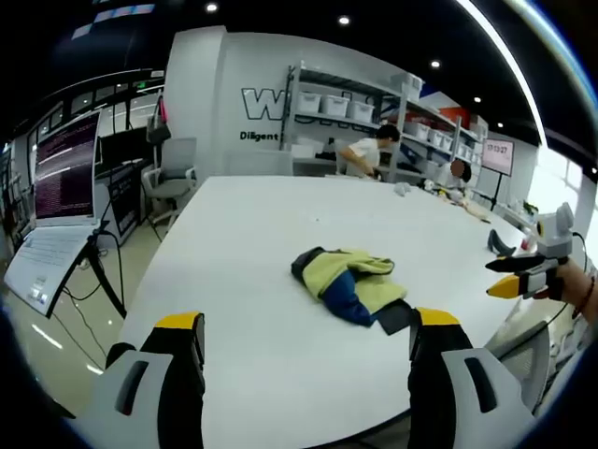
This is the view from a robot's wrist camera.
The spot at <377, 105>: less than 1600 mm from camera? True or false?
False.
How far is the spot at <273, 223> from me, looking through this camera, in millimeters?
Around 622 mm.
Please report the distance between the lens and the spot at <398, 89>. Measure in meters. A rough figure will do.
Around 2.28 m.
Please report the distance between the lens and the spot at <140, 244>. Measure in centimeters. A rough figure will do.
Around 150 cm.
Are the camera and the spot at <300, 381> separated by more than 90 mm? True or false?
True.
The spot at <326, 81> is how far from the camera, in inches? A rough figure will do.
Around 86 in.
